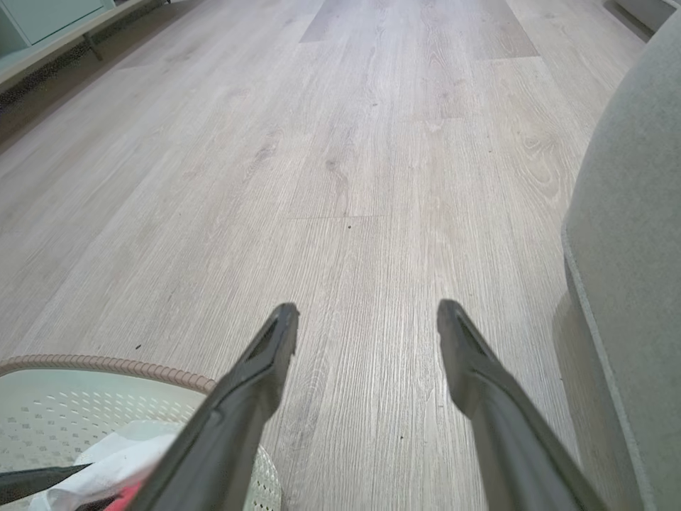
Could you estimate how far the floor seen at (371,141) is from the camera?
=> The floor seen at (371,141) sits about 75.4cm away.
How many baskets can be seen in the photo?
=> There is one basket in the photo.
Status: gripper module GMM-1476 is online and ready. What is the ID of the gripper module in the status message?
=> The gripper module's ID is GMM-1476.
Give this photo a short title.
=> Gripper above a wood-look floor
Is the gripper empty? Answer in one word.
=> Yes
